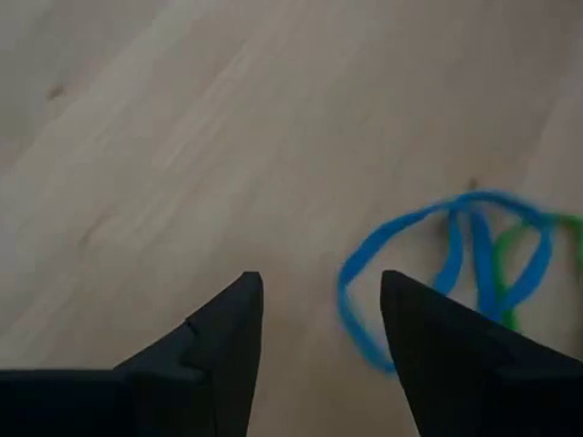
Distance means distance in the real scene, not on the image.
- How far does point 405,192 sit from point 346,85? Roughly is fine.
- Estimated: 2 inches.
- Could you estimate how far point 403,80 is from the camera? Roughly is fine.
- Depth: 7 inches.
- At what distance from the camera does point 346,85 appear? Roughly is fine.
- Maybe 7 inches.
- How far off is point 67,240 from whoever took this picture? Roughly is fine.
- I'd say 6 inches.
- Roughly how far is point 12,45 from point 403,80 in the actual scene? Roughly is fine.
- The distance is about 7 inches.
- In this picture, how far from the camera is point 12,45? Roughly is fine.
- I'd say 7 inches.
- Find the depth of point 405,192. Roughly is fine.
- Point 405,192 sits about 6 inches away.
